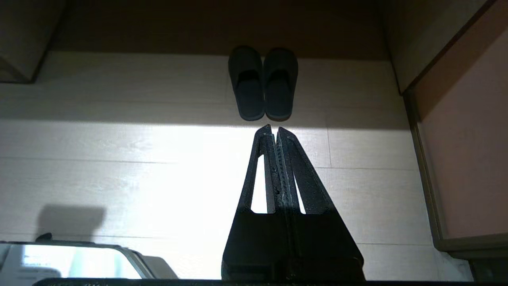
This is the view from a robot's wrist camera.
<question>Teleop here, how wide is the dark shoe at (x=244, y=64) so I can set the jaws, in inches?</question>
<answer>3.5 in</answer>
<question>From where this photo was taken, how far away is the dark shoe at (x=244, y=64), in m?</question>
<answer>0.767 m</answer>
